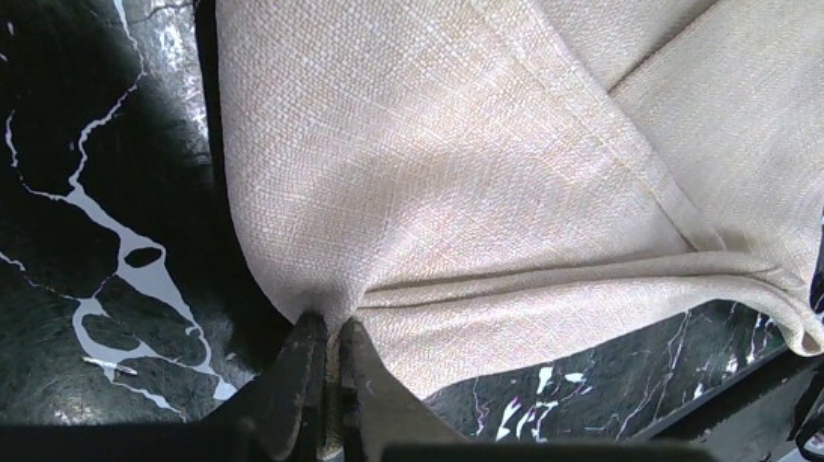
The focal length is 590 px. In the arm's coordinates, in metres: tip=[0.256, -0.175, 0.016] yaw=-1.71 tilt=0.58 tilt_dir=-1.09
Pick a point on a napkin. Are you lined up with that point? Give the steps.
Napkin: at (463, 113)
Where the gripper would land: (336, 329)
Error right in the picture: about 0.037 m
Error up in the picture: about 0.050 m
Picture right, in the arm's axes = (cos(yaw), sin(yaw)) = (cos(-1.71), sin(-1.71)) = (-0.139, -0.990)
Picture up, in the arm's axes = (-sin(yaw), cos(yaw)) = (0.990, -0.139)
Move = error right * picture right + error up * picture up = 0.037 * (-0.139, -0.990) + 0.050 * (0.990, -0.139) = (0.044, -0.044) m
New position = tip + move = (0.256, -0.175) + (0.044, -0.044) = (0.300, -0.219) m
Distance to move = sqrt(0.044^2 + (-0.044)^2) = 0.062 m
Lined up (within 0.02 m)? 0.062 >= 0.02, so no
